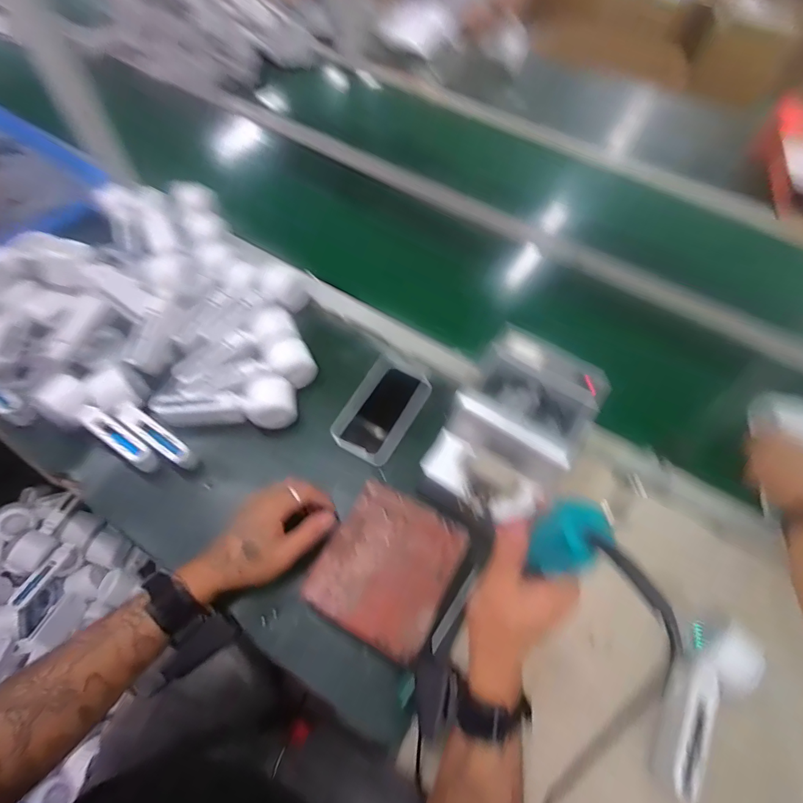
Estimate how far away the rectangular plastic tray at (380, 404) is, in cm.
60.3
